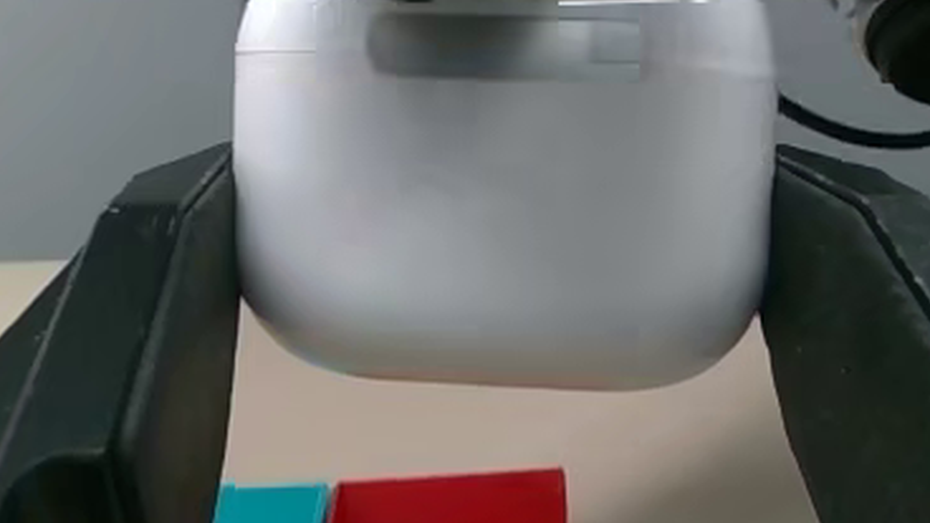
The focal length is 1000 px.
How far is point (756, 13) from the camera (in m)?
0.087
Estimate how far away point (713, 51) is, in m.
0.085
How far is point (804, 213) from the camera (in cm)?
8.5
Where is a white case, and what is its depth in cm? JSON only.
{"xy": [511, 188], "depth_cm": 8.6}
